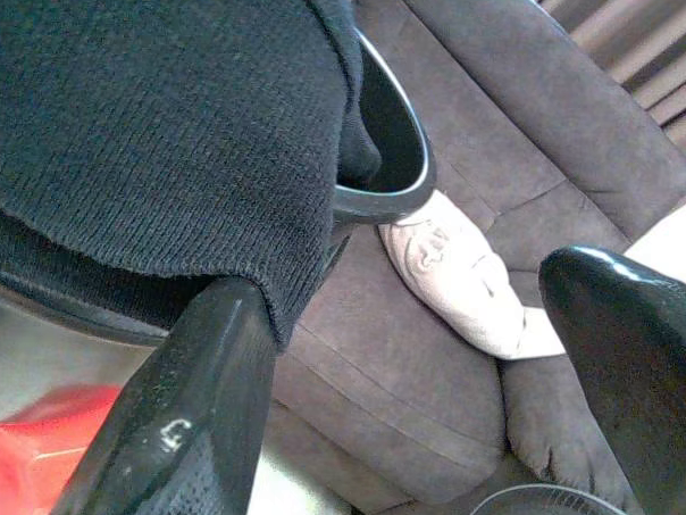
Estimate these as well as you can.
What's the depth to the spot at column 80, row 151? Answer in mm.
82 mm

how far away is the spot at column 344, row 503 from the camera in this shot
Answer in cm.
102.4 cm

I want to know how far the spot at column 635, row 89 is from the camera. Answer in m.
1.048 m

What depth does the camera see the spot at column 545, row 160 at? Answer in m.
1.055 m

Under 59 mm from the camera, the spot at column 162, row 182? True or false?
false

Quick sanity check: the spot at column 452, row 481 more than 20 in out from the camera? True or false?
true

